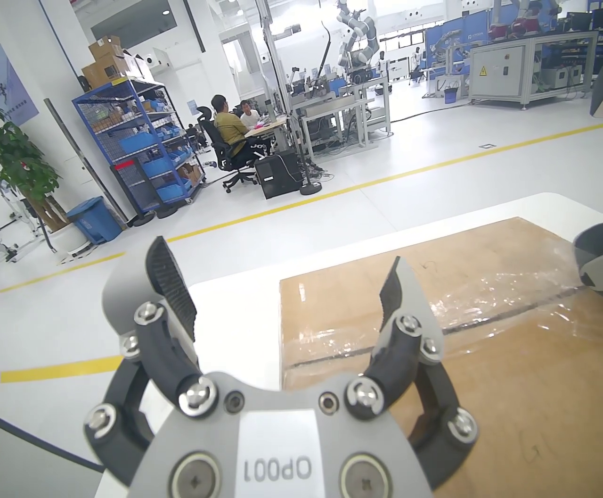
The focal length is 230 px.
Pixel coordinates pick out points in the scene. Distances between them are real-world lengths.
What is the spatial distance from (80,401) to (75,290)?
1525mm

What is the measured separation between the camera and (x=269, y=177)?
260.6 cm

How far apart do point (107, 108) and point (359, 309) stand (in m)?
3.72

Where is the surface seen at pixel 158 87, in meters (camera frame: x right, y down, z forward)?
(-2.049, -2.507, 3.434)

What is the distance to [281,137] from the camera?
8.925 feet

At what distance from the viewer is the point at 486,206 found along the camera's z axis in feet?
4.99

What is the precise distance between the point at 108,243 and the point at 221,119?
2.31 m

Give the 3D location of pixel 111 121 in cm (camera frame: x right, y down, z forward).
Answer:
(-216.7, -153.4, 265.0)

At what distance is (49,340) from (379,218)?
278.5 cm

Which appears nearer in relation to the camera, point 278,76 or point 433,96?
point 278,76

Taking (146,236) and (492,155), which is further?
(146,236)

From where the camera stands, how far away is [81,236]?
2882 millimetres

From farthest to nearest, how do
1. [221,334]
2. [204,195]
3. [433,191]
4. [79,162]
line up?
1. [204,195]
2. [79,162]
3. [433,191]
4. [221,334]

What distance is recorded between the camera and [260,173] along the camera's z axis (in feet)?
8.50

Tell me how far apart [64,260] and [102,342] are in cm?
243.8

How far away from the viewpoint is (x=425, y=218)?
5.263 feet

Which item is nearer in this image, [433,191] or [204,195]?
[433,191]

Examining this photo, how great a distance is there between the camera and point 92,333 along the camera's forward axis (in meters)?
1.59

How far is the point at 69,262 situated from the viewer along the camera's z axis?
2872 mm

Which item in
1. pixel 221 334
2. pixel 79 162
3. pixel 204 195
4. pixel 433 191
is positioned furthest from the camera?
pixel 204 195

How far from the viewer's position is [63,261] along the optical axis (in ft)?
9.73

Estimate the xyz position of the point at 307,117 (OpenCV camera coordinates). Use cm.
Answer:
(29.5, -176.1, 305.9)

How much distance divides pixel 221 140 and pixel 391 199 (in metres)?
2.38
